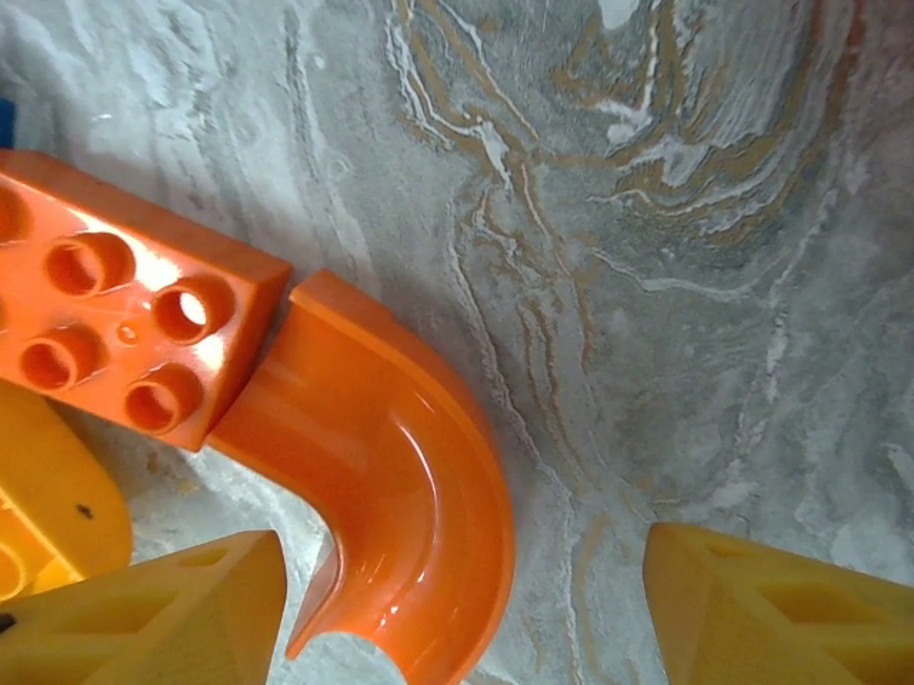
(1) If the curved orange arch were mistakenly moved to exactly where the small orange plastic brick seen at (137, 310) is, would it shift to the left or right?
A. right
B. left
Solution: B
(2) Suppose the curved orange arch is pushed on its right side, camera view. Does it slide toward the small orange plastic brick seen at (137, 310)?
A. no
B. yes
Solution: B
